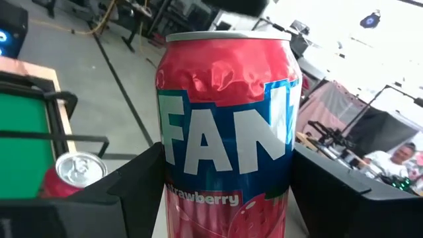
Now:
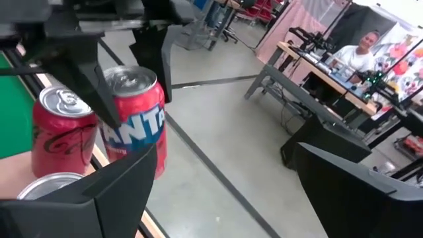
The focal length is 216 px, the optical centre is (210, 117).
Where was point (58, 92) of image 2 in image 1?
[74, 159]
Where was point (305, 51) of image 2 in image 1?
[324, 144]
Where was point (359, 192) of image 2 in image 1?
on the gripper
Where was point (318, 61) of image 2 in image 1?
[338, 157]
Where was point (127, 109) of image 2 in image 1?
hidden
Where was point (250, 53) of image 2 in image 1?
hidden
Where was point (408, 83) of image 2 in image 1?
out of view
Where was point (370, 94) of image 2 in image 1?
hidden
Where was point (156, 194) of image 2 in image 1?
out of view
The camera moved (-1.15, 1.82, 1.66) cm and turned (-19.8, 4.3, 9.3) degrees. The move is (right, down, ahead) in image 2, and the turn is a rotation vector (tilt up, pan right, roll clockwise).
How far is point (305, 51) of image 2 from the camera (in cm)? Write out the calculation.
In image 1: (324, 144)
Lens distortion: small
Without the rotation = (324, 144) rotated by (19.8, -4.3, -9.3) degrees = (304, 51)
Disparity in x = 304 − 305 = -1 px, too small to triangulate
Estimated depth ≈ 269.4 cm
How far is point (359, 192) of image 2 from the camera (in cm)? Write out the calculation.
In image 1: it moves with the camera, so can't triangulate
Estimated depth ≈ 6.7 cm
